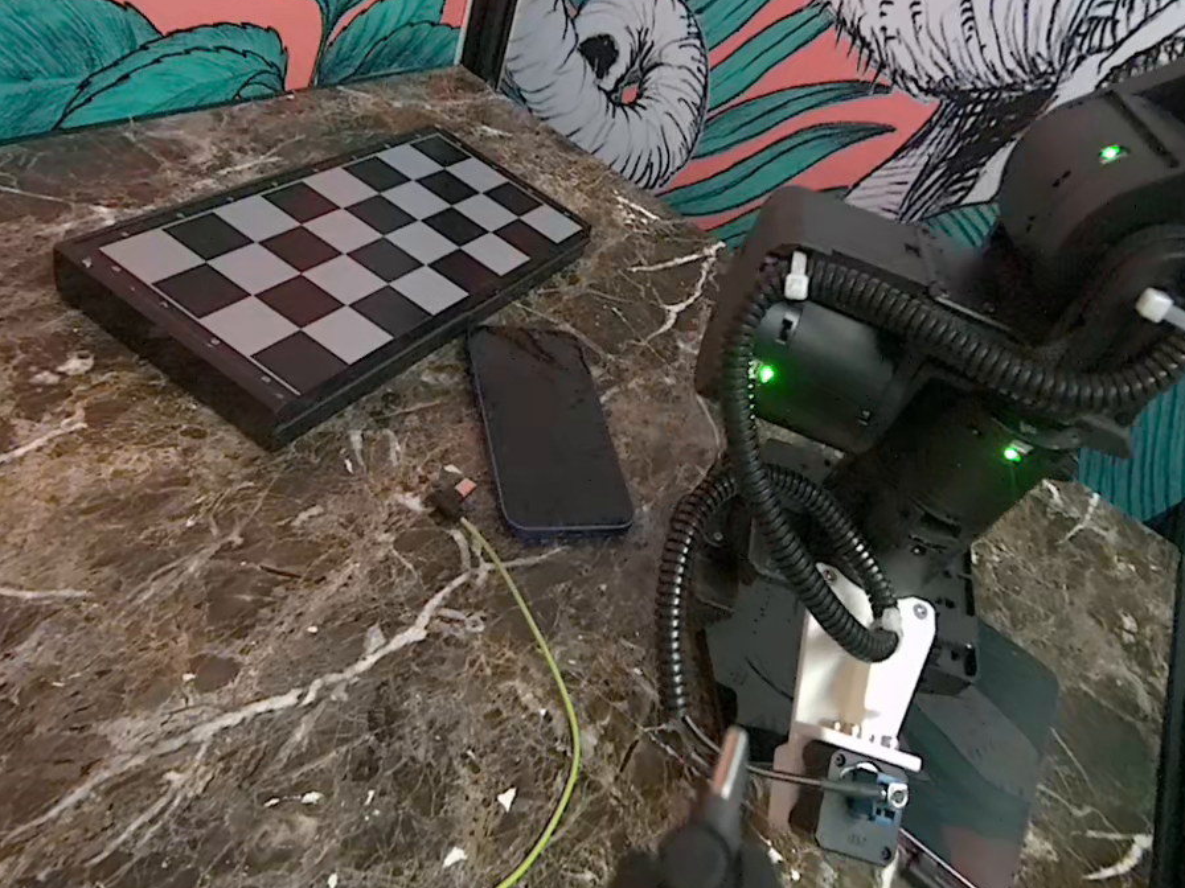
How much is the width of the blue-edged phone at x=549, y=434, in m? 0.074 meters.
